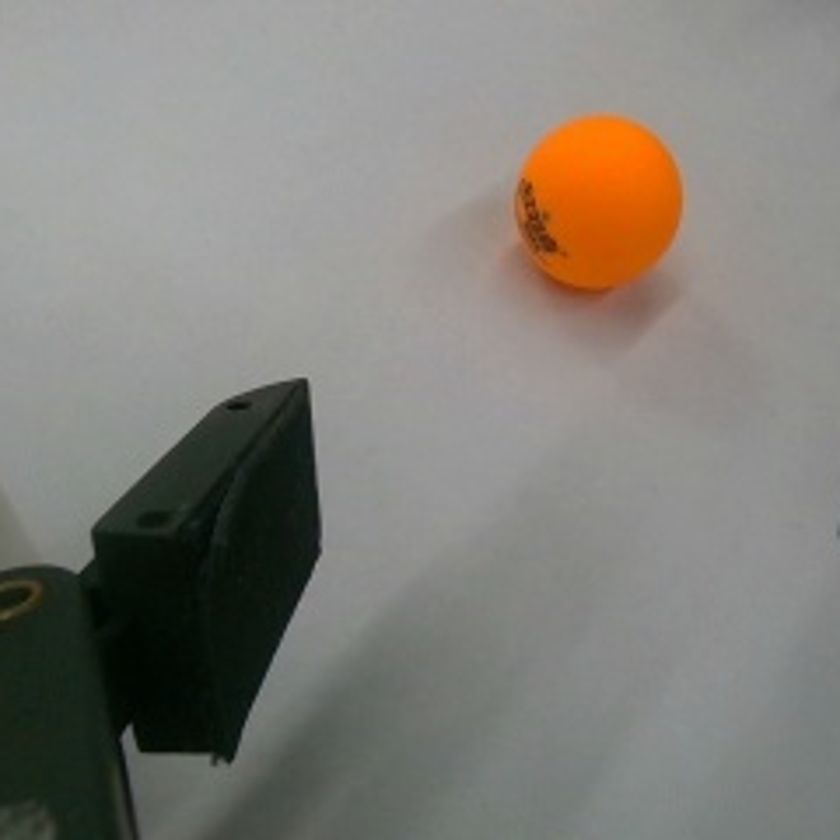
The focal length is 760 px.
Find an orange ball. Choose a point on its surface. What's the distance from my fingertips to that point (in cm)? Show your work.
Where the fingertips would meet: at (571, 433), depth ≈ 11.2 cm
Orange ball: at (600, 197), depth ≈ 16.8 cm
Forward = object depth − fingertip depth = 16.8 − 11.2 = 5.6 cm
Right of the fingertips ≈ 1.1 cm
Down from the fingertips ≈ -5.1 cm
Total distance = √(forward² + right² + down²) = √(5.6² + 1.1² + (-5.1)²) = 7.7 cm
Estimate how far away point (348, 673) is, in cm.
13.0
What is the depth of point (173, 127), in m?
0.20
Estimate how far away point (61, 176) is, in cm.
18.7
